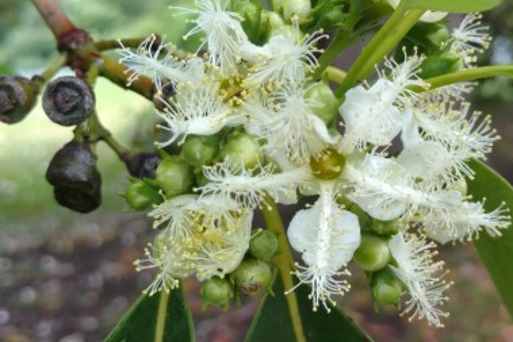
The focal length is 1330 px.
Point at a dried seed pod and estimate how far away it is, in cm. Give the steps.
Pixel: (75, 177)
Opposite edges: (67, 142), (84, 214)
Size in pixels = sqrt((84 - 67)^2 + (214 - 142)^2) = 74 px
Actual size ≈ 1.2 cm
Depth = focal length * actual size / size in pixels = 1330 * 1.2 / 74 = 21.6 cm
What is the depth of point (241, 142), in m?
0.204
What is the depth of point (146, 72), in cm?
21.6
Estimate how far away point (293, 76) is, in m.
0.203
